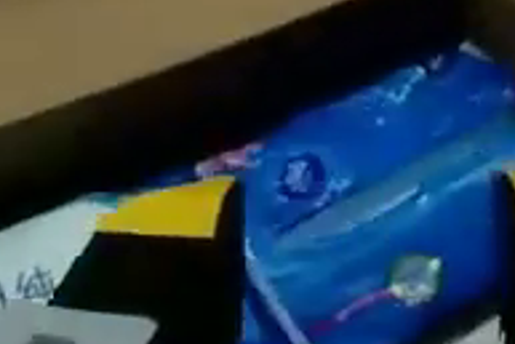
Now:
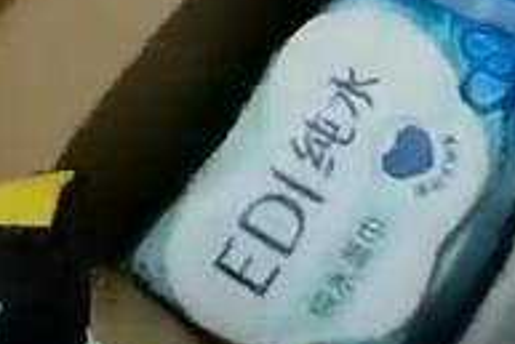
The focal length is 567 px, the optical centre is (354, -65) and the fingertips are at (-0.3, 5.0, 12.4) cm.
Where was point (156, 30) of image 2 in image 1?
[3, 122]
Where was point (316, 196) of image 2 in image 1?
[10, 318]
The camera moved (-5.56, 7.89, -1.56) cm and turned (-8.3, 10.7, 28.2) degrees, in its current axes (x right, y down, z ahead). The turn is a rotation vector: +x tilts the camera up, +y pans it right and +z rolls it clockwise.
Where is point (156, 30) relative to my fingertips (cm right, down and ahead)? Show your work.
Same point in image 1: (3, 122)
Lens distortion: too large to triangulate
Depth ≈ 15.1 cm
Right of the camera ≈ -5.6 cm
Down from the camera ≈ 2.7 cm
Offset = (right, down, depth) - fingertips = (-5.6, 2.7, 15.1) - (-0.3, 5.0, 12.4) = (-5.3, -2.3, 2.7) cm
Would the fingertips close on that exact spot? no
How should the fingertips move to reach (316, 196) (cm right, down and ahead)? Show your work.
Same point in image 1: (10, 318)
Lens distortion: too large to triangulate
Depth ≈ 14.5 cm
Right of the camera ≈ -1.1 cm
Down from the camera ≈ 7.2 cm
Offset = (right, down, depth) - fingertips = (-1.1, 7.2, 14.5) - (-0.3, 5.0, 12.4) = (-0.8, 2.2, 2.1) cm
Would the fingertips close on that exact spot? no
